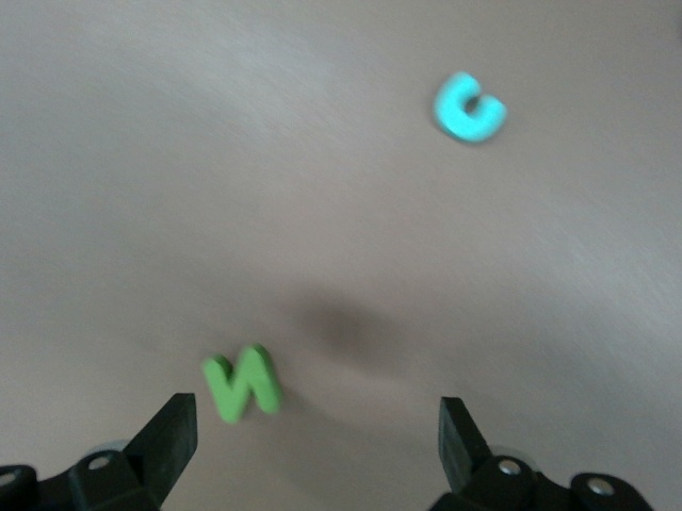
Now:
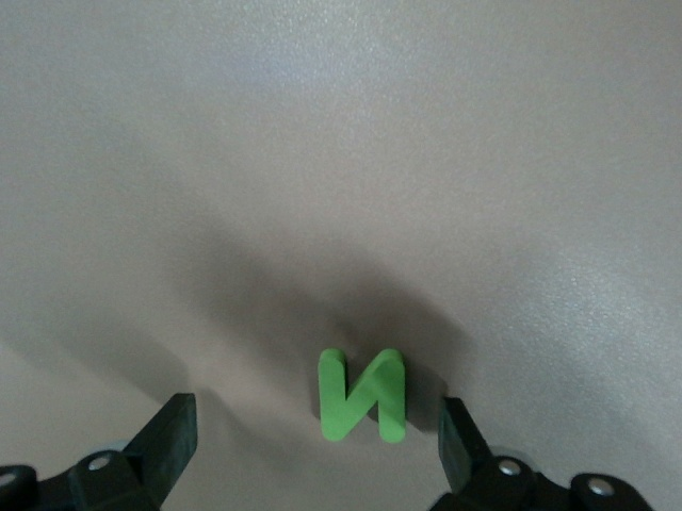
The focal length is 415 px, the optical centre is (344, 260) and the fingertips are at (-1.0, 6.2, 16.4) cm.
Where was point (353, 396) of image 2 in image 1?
[237, 386]
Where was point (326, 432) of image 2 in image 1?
[225, 417]
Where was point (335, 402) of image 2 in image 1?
[224, 393]
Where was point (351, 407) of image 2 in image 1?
[237, 394]
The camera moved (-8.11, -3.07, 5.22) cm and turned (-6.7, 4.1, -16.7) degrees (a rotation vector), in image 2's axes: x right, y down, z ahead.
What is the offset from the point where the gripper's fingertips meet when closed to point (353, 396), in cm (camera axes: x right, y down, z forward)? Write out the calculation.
Same point in image 1: (237, 386)
Lens distortion: small
With the camera's turn undone = (237, 386) rotated by (6.7, -4.1, 16.7) degrees = (183, 298)
Shift in x = 183 − 353 = -170 px
Pixels from centre = 183 − 344 = -161 px
Depth = (focal length × move right − pixels from centre × move ahead) ÷ shift = (415 × (-8.11) − (-161) × 5.22) ÷ (-170) = (-3365.65 − (-840.42)) ÷ (-170) = -2525.23 ÷ (-170) = 14.9 cm
Right of the camera = (x − centre x) × depth ÷ focal length = (353 − 344) × 14.9 ÷ 415 = 0.3 cm
Down from the camera = (y − centre y) × depth ÷ focal length = (396 − 260) × 14.9 ÷ 415 = 4.9 cm
From the fingertips = (right, down, depth) − fingertips = (0.3, 4.9, 14.9) − (-1.0, 6.2, 16.4) = (1.3, -1.3, -1.5) cm
Between the fingers? maybe
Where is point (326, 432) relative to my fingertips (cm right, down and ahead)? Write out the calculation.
Same point in image 1: (225, 417)
Lens distortion: small
With the camera's turn undone = (225, 417) rotated by (6.7, -4.1, 16.7) degrees = (163, 323)
Shift in x = 163 − 326 = -163 px
Pixels from centre = 163 − 344 = -181 px
Depth = (focal length × move right − pixels from centre × move ahead) ÷ shift = (415 × (-8.11) − (-181) × 5.22) ÷ (-163) = (-3365.65 − (-944.82)) ÷ (-163) = -2420.83 ÷ (-163) = 14.9 cm
Right of the camera = (x − centre x) × depth ÷ focal length = (326 − 344) × 14.9 ÷ 415 = -0.6 cm
Down from the camera = (y − centre y) × depth ÷ focal length = (432 − 260) × 14.9 ÷ 415 = 6.2 cm
From the fingertips = (right, down, depth) − fingertips = (-0.6, 6.2, 14.9) − (-1.0, 6.2, 16.4) = (0.4, 0.0, -1.5) cm
Between the fingers? yes
